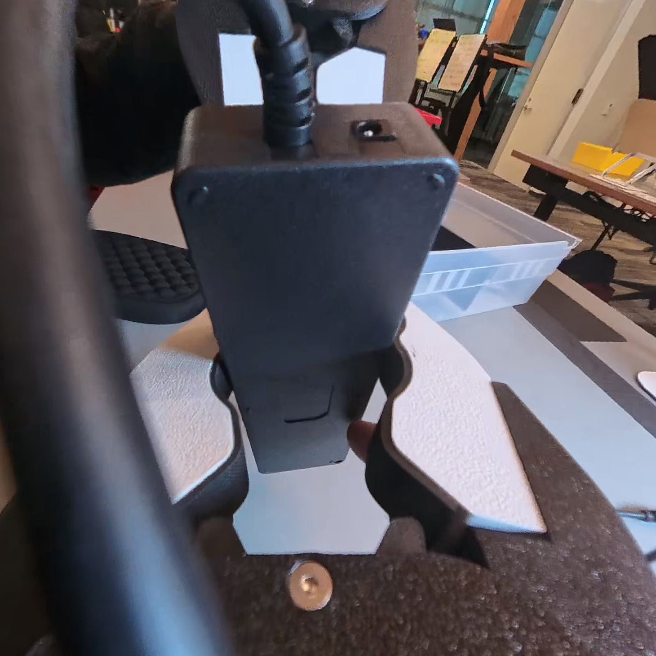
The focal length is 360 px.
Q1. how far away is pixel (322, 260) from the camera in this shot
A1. approx. 2.8 in

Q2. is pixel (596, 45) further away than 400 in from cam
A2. no

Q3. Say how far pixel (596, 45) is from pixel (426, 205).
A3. approx. 239.8 in

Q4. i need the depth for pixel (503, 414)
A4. approx. 3.3 in

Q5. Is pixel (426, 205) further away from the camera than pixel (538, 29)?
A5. no

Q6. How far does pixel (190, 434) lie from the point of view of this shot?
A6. approx. 3.0 in

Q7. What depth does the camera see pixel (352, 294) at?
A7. approx. 3.2 in

